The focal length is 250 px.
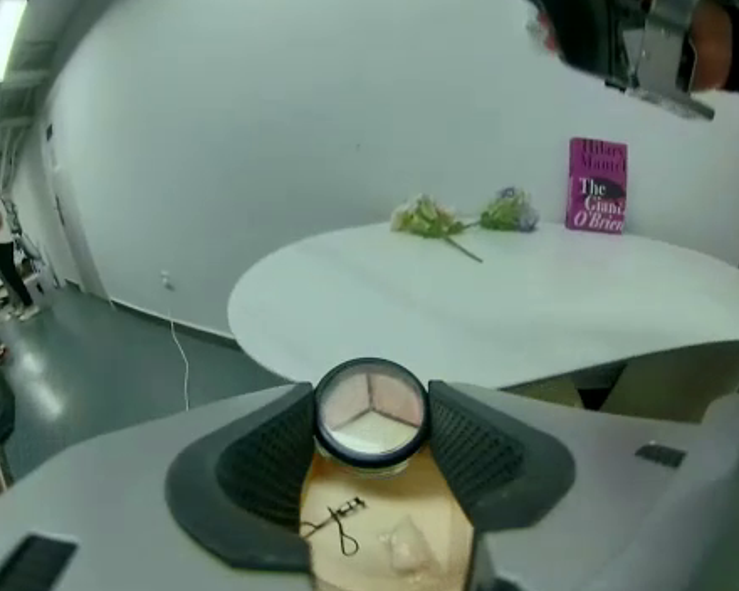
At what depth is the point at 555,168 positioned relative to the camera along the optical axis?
0.54 meters

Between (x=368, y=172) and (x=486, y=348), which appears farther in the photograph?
(x=368, y=172)

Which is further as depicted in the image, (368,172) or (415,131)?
(368,172)

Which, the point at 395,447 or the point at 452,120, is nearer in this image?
the point at 395,447

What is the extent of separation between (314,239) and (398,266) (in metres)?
0.27

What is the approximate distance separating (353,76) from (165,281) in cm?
149.3

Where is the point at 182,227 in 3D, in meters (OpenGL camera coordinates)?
(-0.902, 0.306, -1.017)

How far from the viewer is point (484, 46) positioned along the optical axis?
0.43 m

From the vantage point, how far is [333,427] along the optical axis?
0.363 ft

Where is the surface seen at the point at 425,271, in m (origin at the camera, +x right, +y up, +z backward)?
(0.091, 0.039, -0.403)

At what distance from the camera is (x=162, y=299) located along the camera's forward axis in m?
1.39

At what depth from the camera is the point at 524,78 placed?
44.2 cm

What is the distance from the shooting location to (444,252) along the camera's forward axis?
0.47m

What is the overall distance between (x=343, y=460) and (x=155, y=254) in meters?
1.66

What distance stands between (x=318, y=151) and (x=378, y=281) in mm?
546

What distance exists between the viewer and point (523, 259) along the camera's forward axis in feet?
1.38

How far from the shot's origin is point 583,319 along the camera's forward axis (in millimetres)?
258

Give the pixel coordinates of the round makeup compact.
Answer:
(370, 417)
